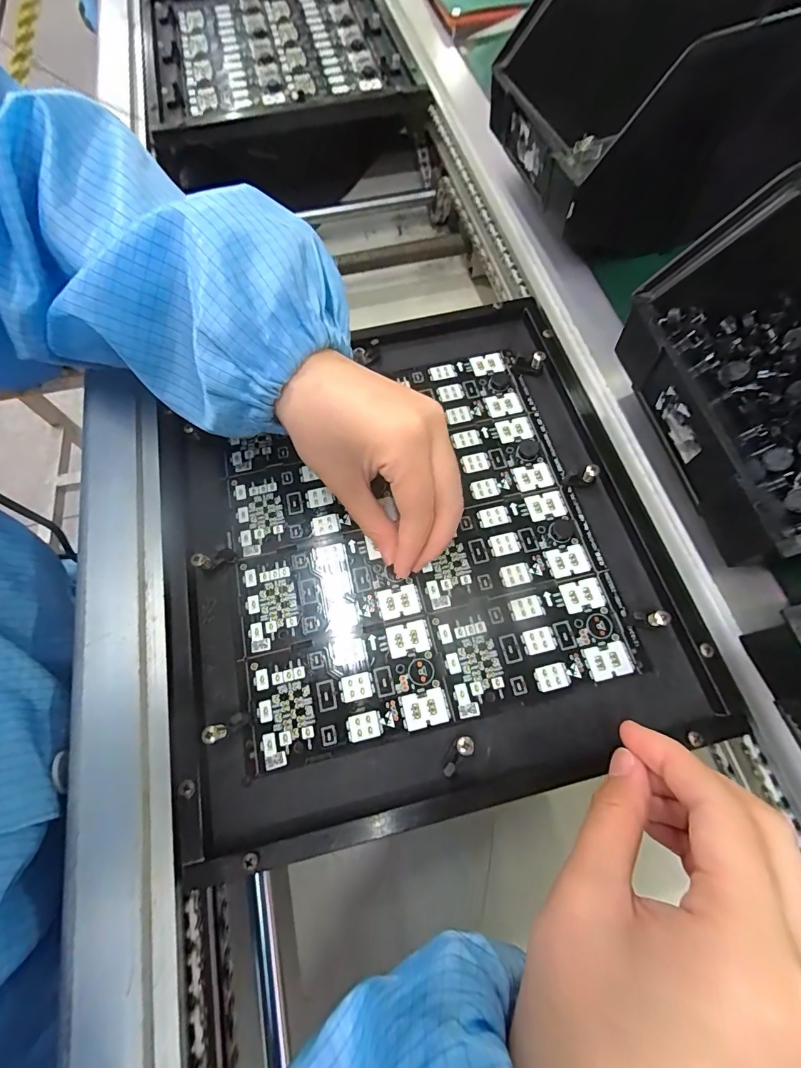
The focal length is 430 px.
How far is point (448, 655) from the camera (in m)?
0.248
